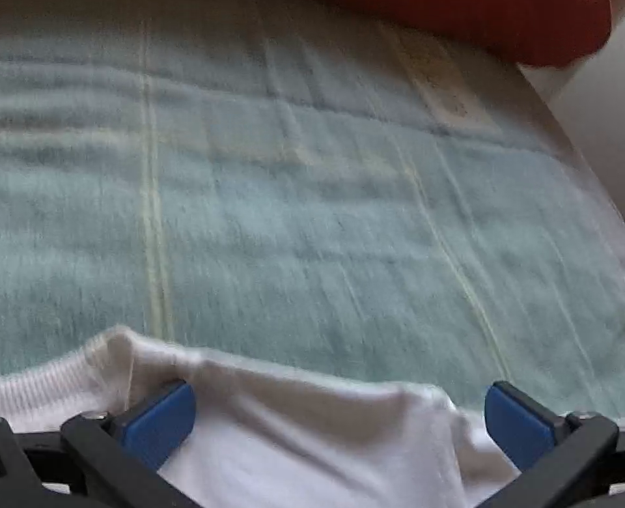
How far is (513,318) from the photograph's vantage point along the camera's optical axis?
246mm

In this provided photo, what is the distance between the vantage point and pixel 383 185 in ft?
0.865

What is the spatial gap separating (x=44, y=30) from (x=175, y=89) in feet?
0.305

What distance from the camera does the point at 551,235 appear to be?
0.314 m

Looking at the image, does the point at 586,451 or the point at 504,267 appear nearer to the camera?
the point at 586,451

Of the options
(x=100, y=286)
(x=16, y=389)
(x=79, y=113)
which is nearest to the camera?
(x=16, y=389)

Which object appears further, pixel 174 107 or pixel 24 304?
pixel 174 107

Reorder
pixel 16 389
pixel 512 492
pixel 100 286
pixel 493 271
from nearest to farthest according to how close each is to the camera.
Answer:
1. pixel 512 492
2. pixel 16 389
3. pixel 100 286
4. pixel 493 271

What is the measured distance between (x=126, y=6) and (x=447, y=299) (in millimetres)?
262

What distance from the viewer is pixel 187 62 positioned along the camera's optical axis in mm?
255

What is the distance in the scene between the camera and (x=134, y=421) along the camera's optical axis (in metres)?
0.102

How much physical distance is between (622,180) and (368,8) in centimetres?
125.2

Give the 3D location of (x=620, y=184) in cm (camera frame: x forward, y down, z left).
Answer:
(127.0, -22.4, -94.5)

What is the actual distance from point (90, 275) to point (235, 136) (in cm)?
10.8

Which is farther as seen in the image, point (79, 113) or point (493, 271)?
point (493, 271)

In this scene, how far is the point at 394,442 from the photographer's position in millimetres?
167

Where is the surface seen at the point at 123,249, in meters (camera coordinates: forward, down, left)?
(0.171, -0.002, 0.070)

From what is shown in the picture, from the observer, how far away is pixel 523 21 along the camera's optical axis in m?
0.460

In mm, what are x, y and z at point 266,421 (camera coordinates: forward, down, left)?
(150, 54, 15)

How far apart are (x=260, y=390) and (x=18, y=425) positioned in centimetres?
7.9

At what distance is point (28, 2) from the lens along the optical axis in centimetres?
23.4

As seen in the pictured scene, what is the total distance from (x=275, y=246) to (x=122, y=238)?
64 mm

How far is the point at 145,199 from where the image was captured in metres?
0.189
